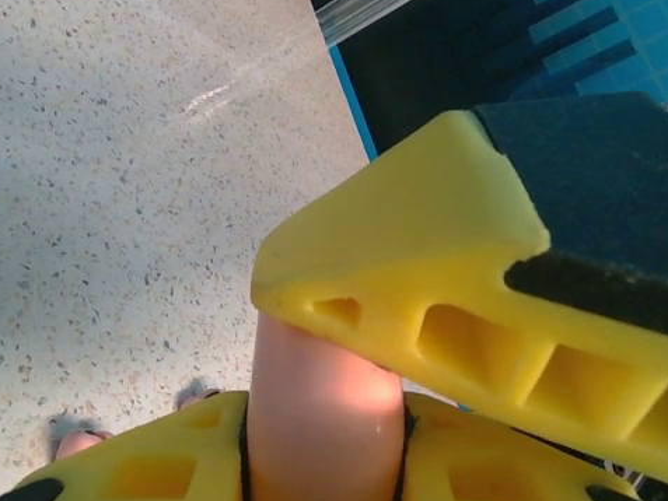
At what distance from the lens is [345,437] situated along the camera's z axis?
66mm

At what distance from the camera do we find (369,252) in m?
0.062

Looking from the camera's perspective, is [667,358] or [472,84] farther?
[472,84]

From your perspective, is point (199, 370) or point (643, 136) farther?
point (199, 370)

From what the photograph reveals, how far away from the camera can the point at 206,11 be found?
16.28 inches

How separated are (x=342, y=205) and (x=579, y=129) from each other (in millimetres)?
32

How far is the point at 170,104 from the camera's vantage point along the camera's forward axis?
32.5cm

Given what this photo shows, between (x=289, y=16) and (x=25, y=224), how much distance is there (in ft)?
1.484

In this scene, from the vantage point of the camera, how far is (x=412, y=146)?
74 mm

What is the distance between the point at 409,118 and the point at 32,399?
58.5 cm

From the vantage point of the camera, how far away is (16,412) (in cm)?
18.0

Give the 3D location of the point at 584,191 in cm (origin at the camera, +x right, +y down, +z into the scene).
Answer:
(2.6, -0.6, 5.7)

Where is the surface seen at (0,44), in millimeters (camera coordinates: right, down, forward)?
(-146, -91, 228)

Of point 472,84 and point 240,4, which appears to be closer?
point 240,4

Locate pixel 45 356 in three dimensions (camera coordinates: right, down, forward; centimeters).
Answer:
(-10.6, 3.9, 19.7)

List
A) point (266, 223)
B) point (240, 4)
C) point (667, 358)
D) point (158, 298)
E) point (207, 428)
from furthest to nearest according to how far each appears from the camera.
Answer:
point (240, 4), point (266, 223), point (158, 298), point (207, 428), point (667, 358)

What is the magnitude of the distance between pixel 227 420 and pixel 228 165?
0.297m

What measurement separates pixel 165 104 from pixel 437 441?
296mm

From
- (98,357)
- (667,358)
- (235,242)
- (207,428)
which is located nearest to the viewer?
(667,358)

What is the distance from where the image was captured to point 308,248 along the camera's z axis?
7.1cm

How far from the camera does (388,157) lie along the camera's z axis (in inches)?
3.01

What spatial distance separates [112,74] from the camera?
0.287 meters
